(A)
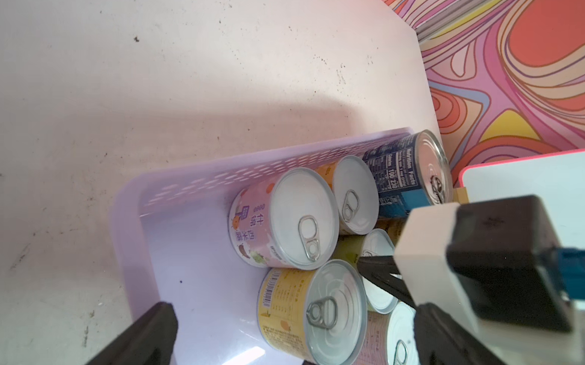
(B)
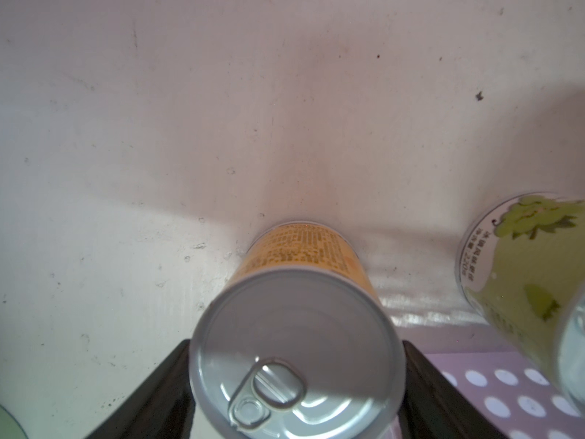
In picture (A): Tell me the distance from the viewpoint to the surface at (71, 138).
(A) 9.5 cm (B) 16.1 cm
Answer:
B
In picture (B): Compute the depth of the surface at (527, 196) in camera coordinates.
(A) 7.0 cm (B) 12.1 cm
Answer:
B
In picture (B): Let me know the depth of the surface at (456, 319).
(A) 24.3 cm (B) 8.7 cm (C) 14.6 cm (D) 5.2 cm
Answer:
C
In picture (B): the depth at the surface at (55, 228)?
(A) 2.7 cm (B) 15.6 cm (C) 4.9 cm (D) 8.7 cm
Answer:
B
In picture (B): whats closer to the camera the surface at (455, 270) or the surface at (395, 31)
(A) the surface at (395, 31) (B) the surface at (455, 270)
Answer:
A
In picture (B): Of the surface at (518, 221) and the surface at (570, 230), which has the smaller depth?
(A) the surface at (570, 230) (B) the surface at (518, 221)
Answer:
A
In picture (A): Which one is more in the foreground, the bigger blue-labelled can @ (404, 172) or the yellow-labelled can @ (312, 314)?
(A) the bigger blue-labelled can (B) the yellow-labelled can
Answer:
B
